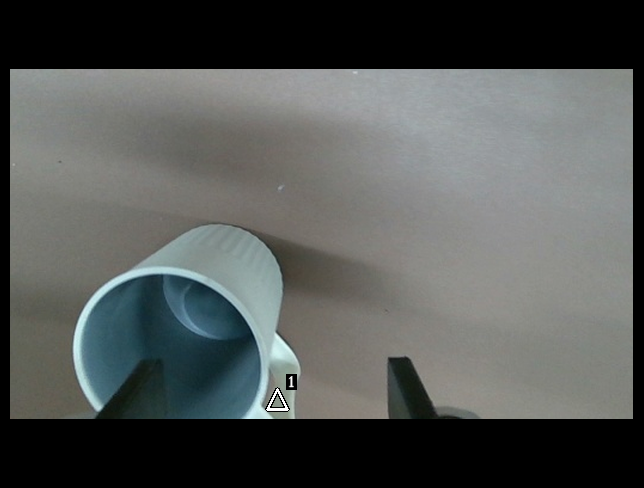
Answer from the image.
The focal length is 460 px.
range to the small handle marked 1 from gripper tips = 147 millimeters.
